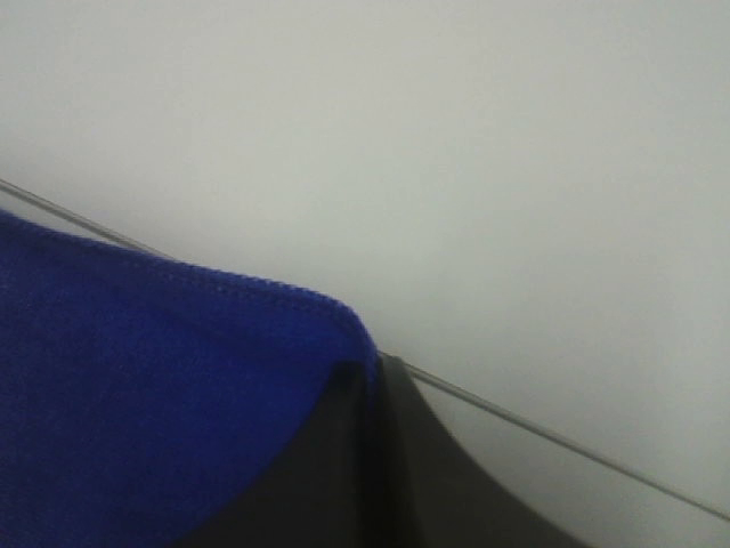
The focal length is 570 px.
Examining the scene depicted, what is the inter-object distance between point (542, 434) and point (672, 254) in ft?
0.323

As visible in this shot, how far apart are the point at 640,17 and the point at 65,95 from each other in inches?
10.98

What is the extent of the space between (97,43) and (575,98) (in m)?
0.217

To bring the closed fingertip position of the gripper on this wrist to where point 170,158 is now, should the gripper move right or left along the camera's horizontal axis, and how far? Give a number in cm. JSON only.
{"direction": "left", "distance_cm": 7.6}

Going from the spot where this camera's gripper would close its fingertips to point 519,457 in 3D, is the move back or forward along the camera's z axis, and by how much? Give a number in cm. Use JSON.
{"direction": "forward", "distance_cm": 6.2}

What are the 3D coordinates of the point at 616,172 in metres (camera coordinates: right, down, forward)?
(0.109, -0.035, 0.250)

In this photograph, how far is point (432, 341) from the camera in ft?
0.651

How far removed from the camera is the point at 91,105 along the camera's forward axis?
0.763 feet

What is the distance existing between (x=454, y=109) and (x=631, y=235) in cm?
9.2

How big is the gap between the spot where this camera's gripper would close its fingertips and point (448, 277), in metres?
0.099

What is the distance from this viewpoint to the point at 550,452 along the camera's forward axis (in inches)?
7.24

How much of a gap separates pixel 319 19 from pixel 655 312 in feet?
0.645

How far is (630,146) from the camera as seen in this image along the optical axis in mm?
258

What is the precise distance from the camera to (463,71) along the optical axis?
270mm

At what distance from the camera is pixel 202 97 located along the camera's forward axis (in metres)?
0.242

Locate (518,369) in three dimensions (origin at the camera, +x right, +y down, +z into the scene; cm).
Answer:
(5.3, 4.0, 19.7)

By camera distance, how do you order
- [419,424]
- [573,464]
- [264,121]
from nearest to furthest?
[419,424] < [573,464] < [264,121]

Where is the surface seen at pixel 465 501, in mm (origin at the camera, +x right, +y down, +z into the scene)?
(12, 30, 69)

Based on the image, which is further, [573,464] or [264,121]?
[264,121]

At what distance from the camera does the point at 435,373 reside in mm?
193

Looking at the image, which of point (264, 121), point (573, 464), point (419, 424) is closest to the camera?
point (419, 424)

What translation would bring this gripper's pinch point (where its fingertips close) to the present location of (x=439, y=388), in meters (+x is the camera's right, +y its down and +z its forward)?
(0.025, 0.013, 0.070)

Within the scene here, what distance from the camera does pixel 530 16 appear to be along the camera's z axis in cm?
29.7

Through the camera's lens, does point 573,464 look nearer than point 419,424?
No

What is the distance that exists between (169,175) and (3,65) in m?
0.090

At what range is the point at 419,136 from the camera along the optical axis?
24.6 centimetres

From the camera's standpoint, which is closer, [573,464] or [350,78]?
[573,464]
